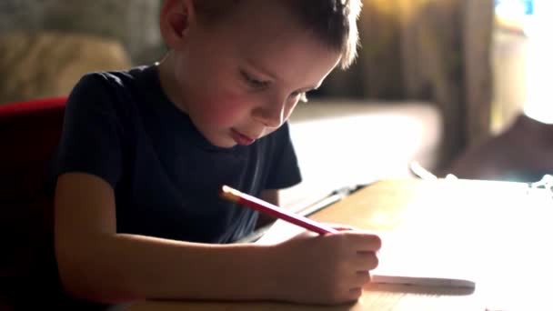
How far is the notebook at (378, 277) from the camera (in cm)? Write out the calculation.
Opposite edges: (278, 219), (475, 287)
Actual span ≈ 16.8 cm
Span in the image = √((475 - 278)² + (287 - 219)²) = 208 px
Focal length ≈ 1230 px
Distance = focal length · actual span / span in the image = 1230 · 16.8 / 208 = 99.3 cm
